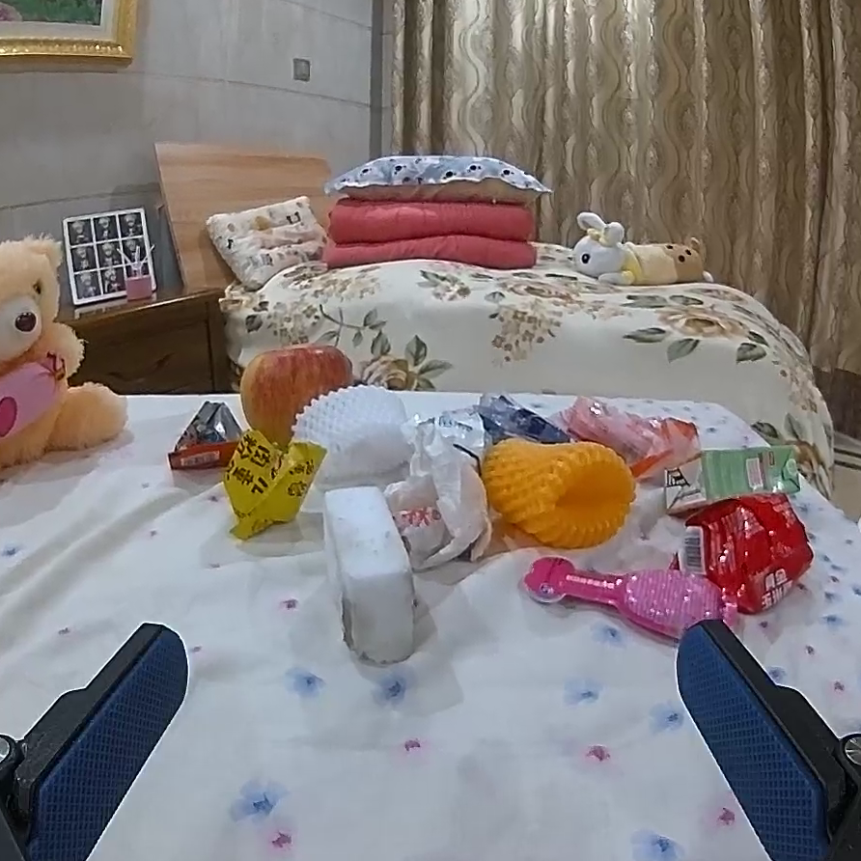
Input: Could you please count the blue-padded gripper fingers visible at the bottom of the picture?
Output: Two
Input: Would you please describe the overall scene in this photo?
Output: A white cloth with small flowers is covered with assorted items, including crumpled wrappers, foam pieces and a pink brush-shaped object. Behind it is a bedroom with a floral-covered bed, patterned curtains and a wooden nightstand. Two blue-padded gripper fingers reach in from the bottom corners.
Input: Does the white foam block @ x=371, y=584 fit in 7.3 centimeters of space side to side?
Output: yes
Input: Which is the far one, the teddy bear @ x=4, y=362 or the object @ x=443, y=502?
Output: Farther: the teddy bear
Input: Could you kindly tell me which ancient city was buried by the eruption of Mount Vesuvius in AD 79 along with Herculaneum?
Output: Pompeii
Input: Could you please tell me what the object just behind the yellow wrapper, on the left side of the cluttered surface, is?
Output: A red and yellow apple
